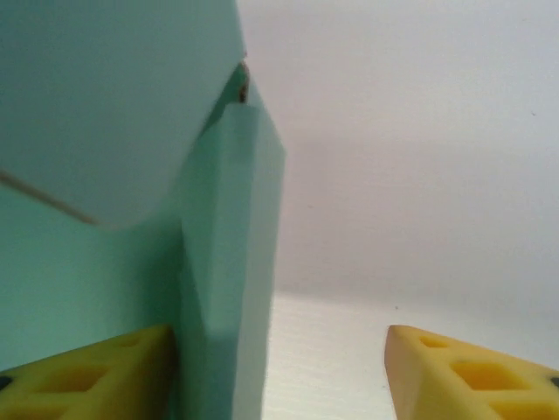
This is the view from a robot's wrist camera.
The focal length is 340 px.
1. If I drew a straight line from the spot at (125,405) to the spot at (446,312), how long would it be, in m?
Best guess: 0.174 m.
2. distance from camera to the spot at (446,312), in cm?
Its depth is about 18.7 cm.
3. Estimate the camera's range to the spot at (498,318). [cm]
The spot at (498,318) sits about 18.3 cm away.
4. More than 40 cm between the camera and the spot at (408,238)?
No.
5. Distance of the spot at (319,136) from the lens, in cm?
The depth is 23.1 cm.
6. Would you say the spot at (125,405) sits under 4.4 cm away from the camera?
No.
